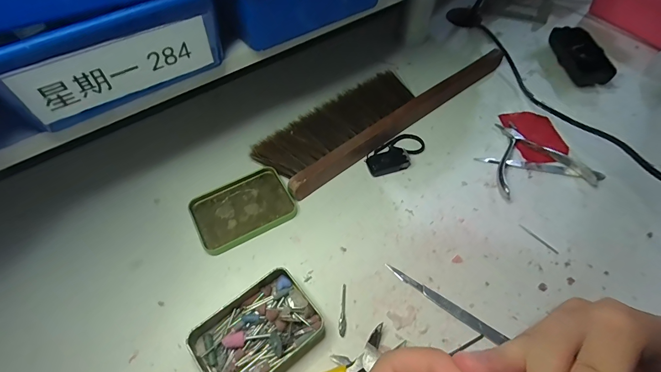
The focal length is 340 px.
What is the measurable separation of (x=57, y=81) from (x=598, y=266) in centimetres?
45.7

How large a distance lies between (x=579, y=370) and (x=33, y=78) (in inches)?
12.53

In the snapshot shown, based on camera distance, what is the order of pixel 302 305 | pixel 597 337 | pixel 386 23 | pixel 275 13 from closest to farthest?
pixel 597 337, pixel 275 13, pixel 302 305, pixel 386 23

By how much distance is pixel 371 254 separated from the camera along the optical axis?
13.05 inches

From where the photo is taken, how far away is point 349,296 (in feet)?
1.007

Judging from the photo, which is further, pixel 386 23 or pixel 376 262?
pixel 386 23

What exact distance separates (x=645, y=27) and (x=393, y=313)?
25.68 inches

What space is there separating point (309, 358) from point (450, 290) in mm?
138

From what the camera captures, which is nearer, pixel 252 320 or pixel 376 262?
pixel 252 320

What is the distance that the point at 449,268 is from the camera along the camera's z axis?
32.2 centimetres

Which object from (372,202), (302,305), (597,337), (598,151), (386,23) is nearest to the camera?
(597,337)

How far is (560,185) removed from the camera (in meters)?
0.376

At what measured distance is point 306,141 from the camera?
0.386 meters

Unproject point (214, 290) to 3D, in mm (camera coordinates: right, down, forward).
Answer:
(-105, 95, 308)

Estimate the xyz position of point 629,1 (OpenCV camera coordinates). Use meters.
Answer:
(0.448, -0.276, 0.510)

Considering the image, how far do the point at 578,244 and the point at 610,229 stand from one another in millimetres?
45

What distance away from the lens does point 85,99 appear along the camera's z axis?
0.225 meters

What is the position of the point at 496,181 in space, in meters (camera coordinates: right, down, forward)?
(0.181, -0.005, 0.370)

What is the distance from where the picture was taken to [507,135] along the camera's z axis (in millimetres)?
417

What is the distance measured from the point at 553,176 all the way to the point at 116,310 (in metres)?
0.465

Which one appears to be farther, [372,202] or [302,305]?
[372,202]

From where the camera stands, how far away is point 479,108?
1.486 feet

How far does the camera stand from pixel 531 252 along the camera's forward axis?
331 millimetres
